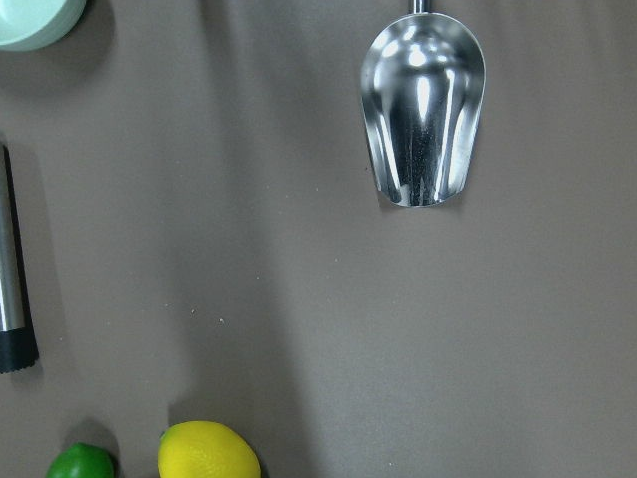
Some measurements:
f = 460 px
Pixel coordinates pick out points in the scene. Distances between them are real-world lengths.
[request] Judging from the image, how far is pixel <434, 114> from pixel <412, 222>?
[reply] About 91 millimetres.
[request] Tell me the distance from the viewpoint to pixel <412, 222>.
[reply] About 397 millimetres.
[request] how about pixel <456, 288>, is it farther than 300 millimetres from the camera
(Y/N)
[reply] Y.
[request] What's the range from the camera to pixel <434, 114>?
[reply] About 367 millimetres.
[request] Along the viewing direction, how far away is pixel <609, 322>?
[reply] About 388 millimetres.
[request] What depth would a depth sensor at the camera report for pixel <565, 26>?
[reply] About 388 millimetres.
